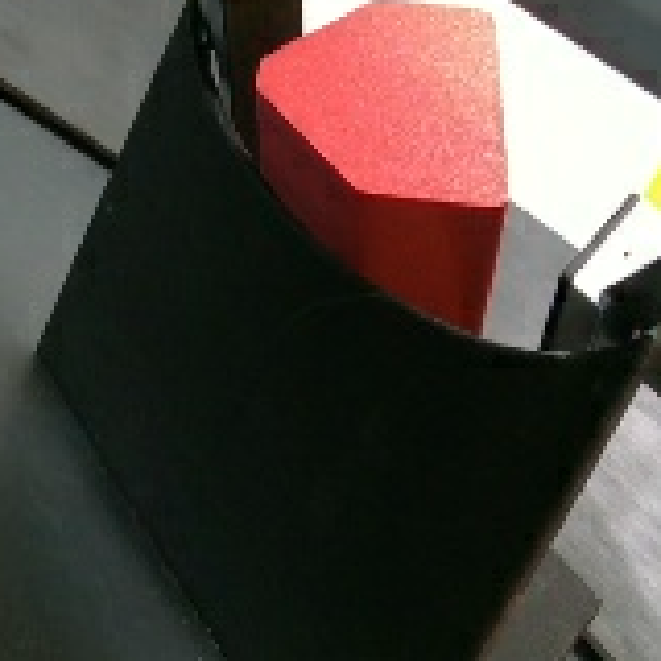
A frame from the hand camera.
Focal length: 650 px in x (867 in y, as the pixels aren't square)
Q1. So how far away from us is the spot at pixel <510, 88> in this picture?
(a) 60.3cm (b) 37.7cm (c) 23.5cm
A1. a

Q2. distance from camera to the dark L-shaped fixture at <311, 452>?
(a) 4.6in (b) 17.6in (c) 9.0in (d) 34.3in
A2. a

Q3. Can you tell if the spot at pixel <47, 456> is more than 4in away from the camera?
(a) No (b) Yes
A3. b

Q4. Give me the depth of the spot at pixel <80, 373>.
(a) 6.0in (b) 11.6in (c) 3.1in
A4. a

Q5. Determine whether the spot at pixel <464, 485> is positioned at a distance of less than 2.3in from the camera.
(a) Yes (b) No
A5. b

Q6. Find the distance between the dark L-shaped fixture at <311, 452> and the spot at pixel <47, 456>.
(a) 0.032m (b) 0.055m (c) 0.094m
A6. b

